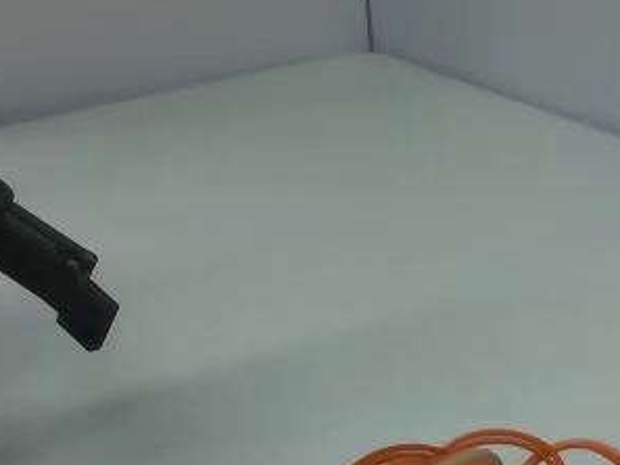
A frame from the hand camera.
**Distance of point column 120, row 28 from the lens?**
approximately 949 mm

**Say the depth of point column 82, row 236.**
approximately 692 mm

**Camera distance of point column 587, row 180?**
approximately 691 mm

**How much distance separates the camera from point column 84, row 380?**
approximately 529 mm

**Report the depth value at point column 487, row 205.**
approximately 672 mm

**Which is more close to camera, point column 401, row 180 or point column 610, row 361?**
point column 610, row 361

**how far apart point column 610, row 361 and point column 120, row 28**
approximately 560 mm

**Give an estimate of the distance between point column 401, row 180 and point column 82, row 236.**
approximately 183 mm

